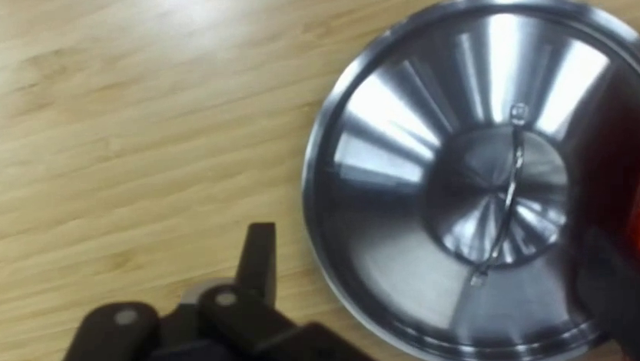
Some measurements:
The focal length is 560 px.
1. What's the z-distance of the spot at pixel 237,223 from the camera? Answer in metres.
0.192 metres
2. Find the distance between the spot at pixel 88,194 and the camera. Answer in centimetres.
19.3 centimetres
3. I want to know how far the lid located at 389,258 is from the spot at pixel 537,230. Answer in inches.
1.9 inches
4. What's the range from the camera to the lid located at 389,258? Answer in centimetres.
18.7 centimetres
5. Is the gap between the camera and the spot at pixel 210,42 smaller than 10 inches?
Yes
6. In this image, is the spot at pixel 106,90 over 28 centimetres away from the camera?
No
